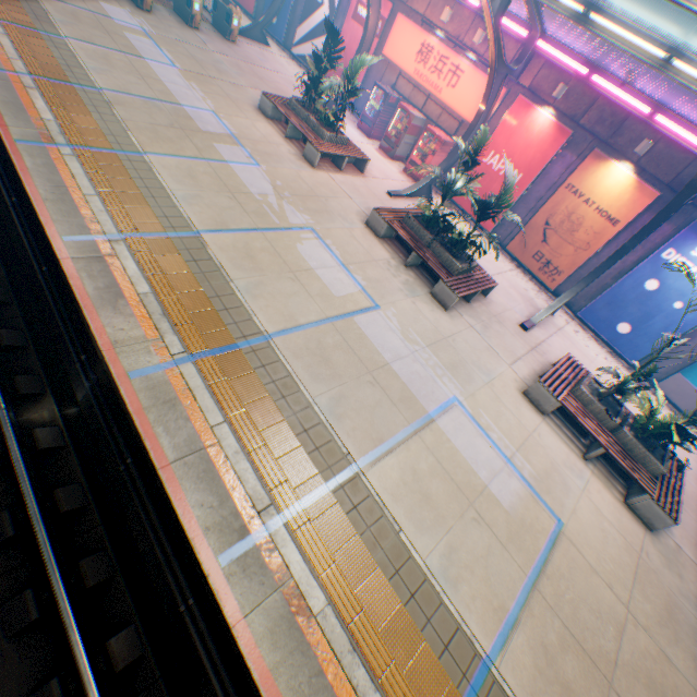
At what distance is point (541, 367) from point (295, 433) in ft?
27.0

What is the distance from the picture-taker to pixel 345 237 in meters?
10.2

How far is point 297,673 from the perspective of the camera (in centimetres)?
380

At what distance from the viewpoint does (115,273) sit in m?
6.01

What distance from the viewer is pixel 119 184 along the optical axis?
7.44 metres

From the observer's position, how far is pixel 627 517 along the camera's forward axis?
307 inches

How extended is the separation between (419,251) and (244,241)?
5030 millimetres

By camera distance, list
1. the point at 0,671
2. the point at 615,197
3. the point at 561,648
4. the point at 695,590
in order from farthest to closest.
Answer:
the point at 615,197 > the point at 695,590 > the point at 561,648 > the point at 0,671

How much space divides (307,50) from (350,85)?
36.7 feet

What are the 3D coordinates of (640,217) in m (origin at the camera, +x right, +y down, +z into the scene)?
(9.89, -4.43, 11.84)

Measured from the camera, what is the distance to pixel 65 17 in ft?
37.0

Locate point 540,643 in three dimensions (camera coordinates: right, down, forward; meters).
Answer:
(2.83, 4.34, 5.14)

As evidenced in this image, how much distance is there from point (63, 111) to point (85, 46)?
460cm

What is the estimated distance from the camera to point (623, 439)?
27.4 feet

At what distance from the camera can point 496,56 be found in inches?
444

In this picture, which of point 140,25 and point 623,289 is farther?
point 140,25

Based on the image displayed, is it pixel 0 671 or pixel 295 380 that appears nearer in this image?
pixel 0 671

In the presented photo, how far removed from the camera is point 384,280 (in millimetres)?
9615

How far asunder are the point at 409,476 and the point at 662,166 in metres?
13.1

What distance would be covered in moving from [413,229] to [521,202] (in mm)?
6438

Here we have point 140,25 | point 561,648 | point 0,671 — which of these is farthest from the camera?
point 140,25

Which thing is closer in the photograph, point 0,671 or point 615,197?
point 0,671

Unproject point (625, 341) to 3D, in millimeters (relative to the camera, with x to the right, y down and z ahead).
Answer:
(10195, -237, 12873)
